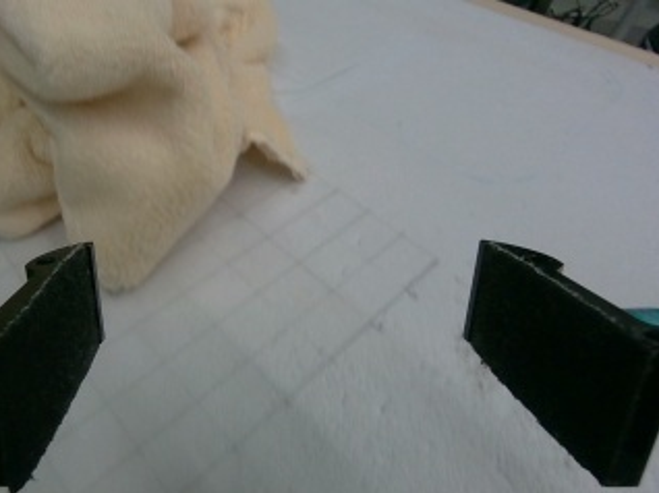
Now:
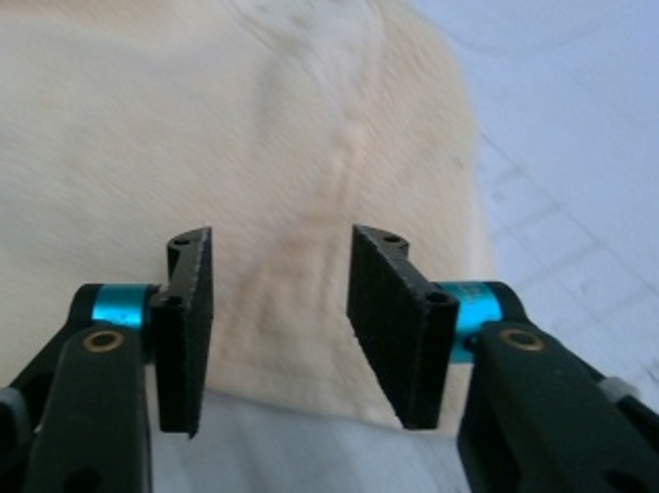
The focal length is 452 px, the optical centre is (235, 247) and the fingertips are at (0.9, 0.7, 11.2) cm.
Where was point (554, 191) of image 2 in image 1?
[333, 181]
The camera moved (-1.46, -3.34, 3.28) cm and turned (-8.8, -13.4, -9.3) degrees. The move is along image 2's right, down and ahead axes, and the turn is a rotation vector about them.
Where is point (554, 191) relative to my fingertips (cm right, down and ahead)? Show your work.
Match in image 1: (333, 181)
Lens distortion: small
With the camera's turn undone = (333, 181) rotated by (8.8, 13.4, 9.3) degrees = (474, 127)
Shift in x = 474 − 554 = -80 px
Pixels from centre = 474 − 235 = 239 px
Depth = (focal length × move right − pixels from centre × move ahead) ÷ shift = (452 × (-1.46) − 239 × 3.28) ÷ (-80) = (-659.92 − 783.92) ÷ (-80) = -1443.84 ÷ (-80) = 18.0 cm
Right of the camera = (x − centre x) × depth ÷ focal length = (554 − 235) × 18.0 ÷ 452 = 12.7 cm
Down from the camera = (y − centre y) × depth ÷ focal length = (191 − 247) × 18.0 ÷ 452 = -2.2 cm
From the fingertips = (right, down, depth) − fingertips = (12.7, -2.2, 18.0) − (0.9, 0.7, 11.2) = (11.8, -2.9, 6.8) cm
Would closing now pinch that exact spot? no
